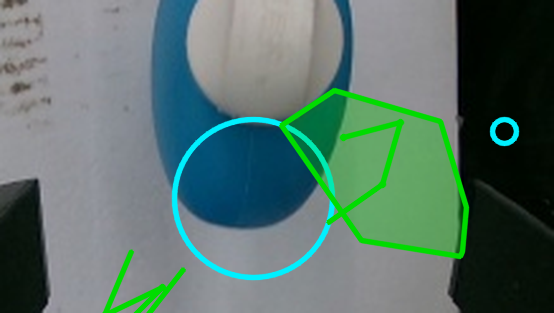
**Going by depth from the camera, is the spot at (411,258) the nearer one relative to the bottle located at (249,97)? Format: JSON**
{"answer": false}

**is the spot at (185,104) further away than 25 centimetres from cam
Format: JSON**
{"answer": false}

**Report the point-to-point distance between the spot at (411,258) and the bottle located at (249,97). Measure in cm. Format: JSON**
{"answer_cm": 23.8}

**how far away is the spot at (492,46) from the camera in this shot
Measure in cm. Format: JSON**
{"answer_cm": 36.4}

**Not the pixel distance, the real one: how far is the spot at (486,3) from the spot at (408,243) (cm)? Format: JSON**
{"answer_cm": 15.7}

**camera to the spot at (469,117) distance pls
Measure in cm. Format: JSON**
{"answer_cm": 37.4}

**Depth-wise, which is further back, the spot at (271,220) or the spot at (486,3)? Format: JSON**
{"answer": "spot at (486,3)"}

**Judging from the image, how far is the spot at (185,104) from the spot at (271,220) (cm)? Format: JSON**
{"answer_cm": 4.8}

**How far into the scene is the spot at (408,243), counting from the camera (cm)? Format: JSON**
{"answer_cm": 32.6}

